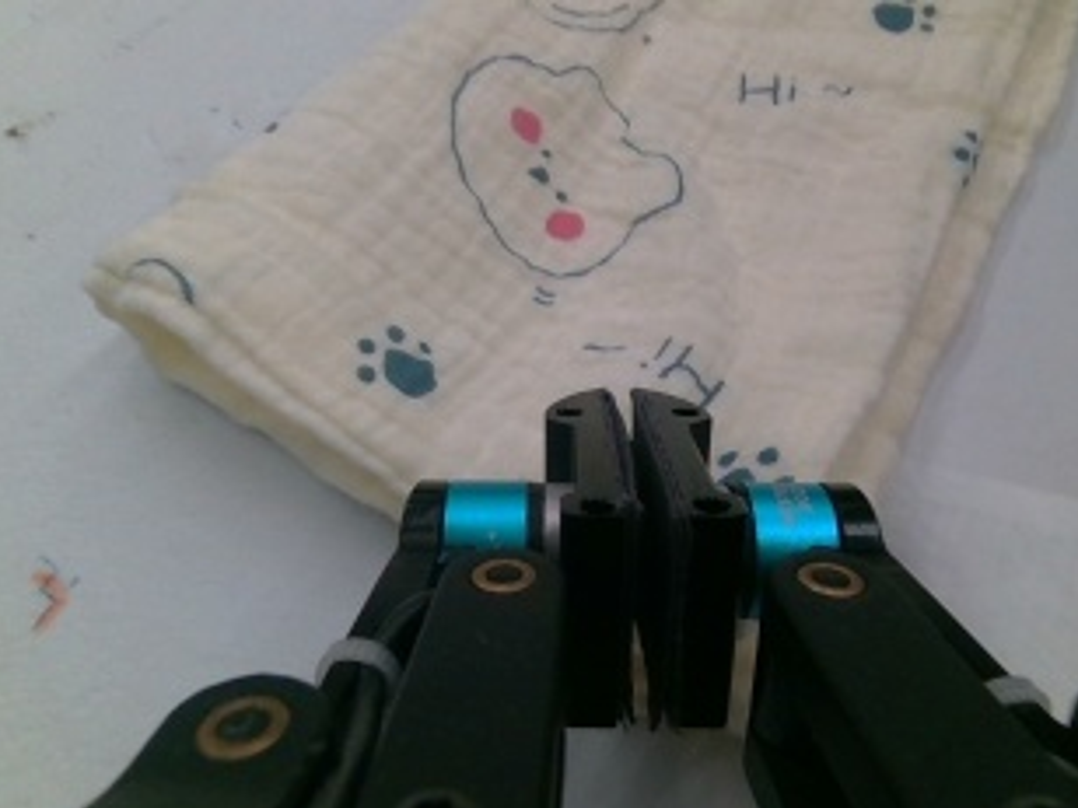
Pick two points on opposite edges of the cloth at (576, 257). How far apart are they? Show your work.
Physical span ≈ 17.2 cm
Edge pixels: (103, 257), (981, 257)
Apparent span = 981 − 103 = 878 px
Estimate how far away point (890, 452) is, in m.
0.13
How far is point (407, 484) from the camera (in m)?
0.12
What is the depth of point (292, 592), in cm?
12.4
